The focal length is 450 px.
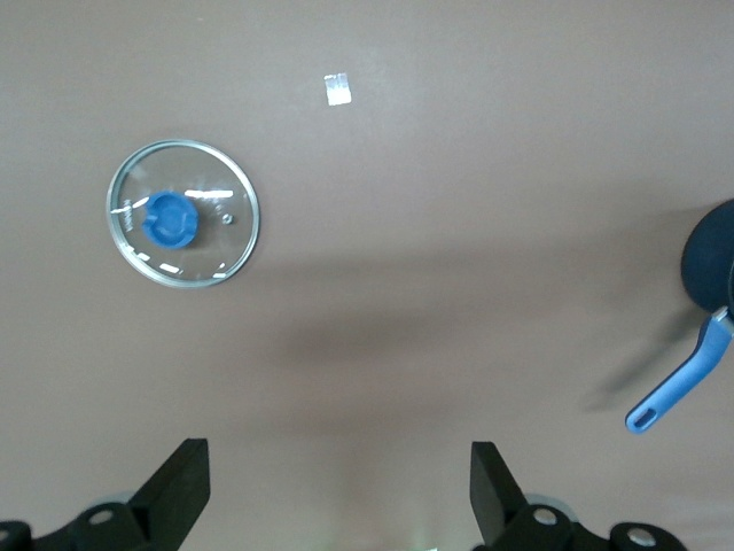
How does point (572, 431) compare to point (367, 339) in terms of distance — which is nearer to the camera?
point (367, 339)

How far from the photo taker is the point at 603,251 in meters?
0.56

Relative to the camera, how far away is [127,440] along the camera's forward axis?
600mm

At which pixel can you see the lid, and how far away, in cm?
[184,229], 48.7 cm

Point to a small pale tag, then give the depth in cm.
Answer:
(336,88), 49.4 cm

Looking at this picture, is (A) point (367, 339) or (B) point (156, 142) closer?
(B) point (156, 142)

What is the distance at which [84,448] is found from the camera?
0.60 meters

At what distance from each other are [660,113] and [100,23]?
0.63 meters

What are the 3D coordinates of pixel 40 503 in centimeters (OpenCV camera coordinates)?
(-46.4, 31.3, 62.1)

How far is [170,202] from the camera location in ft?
1.57

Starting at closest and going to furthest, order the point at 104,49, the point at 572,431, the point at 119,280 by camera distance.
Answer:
the point at 104,49
the point at 119,280
the point at 572,431

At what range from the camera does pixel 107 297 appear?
0.55m

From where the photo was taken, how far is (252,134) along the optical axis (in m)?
0.50

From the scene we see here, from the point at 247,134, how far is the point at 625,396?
1.982ft

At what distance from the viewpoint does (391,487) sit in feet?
2.10

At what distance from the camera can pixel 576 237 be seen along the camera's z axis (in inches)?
21.69

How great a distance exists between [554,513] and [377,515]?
24.49 inches

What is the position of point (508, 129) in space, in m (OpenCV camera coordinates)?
(0.160, -0.175, 0.513)

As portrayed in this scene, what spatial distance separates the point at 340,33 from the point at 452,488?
24.10 inches
